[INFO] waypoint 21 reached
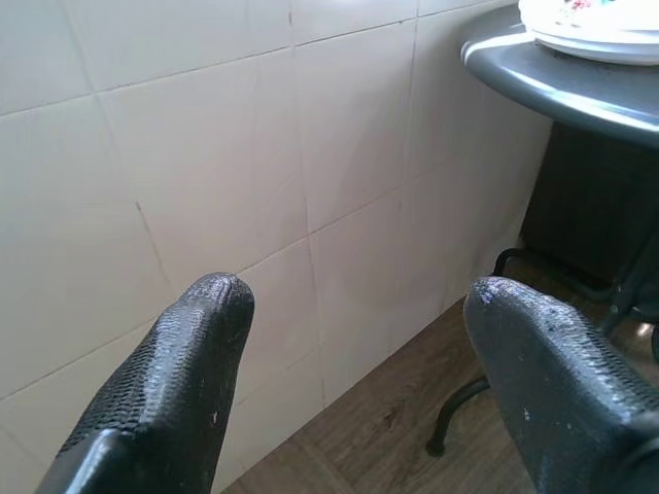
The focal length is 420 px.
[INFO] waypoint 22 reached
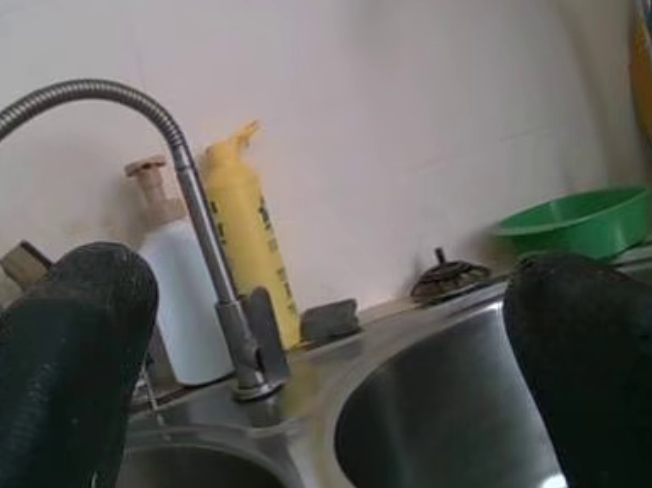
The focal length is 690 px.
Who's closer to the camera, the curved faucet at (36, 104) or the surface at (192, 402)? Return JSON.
{"estimate": "curved faucet at (36, 104)"}
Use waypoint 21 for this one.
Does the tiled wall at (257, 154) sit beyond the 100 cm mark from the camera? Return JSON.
{"estimate": false}
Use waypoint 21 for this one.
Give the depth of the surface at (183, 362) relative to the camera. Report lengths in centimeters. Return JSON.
{"estimate_cm": 6.5}
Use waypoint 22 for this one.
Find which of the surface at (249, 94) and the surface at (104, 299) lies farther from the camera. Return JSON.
{"estimate": "surface at (249, 94)"}
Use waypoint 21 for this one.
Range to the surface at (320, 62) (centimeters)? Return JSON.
{"estimate_cm": 43.3}
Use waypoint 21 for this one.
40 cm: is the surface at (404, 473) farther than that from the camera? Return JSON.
{"estimate": true}
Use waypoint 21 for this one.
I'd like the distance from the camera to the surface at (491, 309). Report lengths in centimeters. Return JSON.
{"estimate_cm": 9.2}
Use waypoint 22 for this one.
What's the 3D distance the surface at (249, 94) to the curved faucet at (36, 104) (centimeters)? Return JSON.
{"estimate_cm": 23.5}
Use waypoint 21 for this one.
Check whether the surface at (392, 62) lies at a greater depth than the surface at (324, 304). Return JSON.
{"estimate": false}
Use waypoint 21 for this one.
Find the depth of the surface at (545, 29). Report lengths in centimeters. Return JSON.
{"estimate_cm": 39.1}
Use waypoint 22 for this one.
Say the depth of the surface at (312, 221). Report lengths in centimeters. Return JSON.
{"estimate_cm": 65.0}
